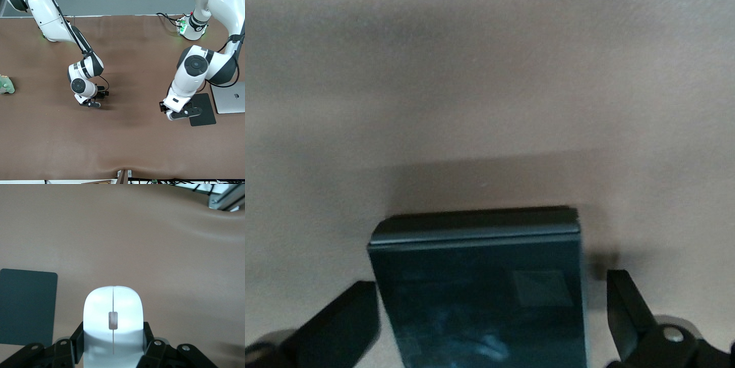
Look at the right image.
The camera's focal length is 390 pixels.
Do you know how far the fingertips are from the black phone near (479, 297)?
3.1 centimeters, roughly.
